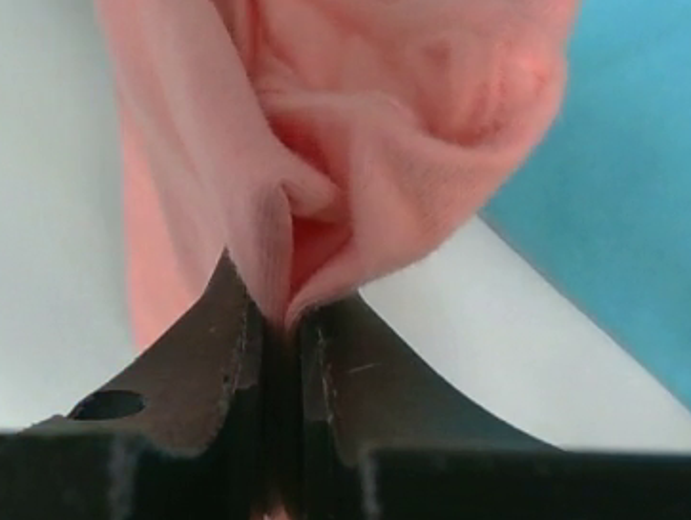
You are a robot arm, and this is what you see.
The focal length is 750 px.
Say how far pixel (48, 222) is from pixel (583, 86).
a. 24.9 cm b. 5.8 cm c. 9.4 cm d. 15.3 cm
a. 24.9 cm

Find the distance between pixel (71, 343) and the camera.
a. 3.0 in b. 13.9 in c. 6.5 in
b. 13.9 in

